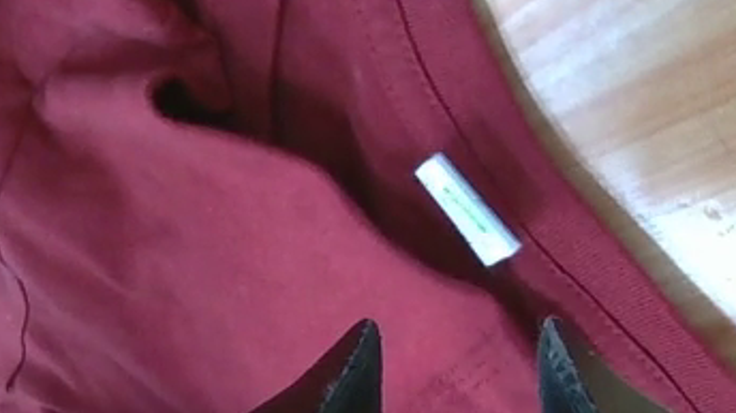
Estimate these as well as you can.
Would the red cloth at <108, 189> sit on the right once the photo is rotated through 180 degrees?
Yes
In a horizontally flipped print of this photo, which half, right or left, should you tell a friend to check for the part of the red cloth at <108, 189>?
Right
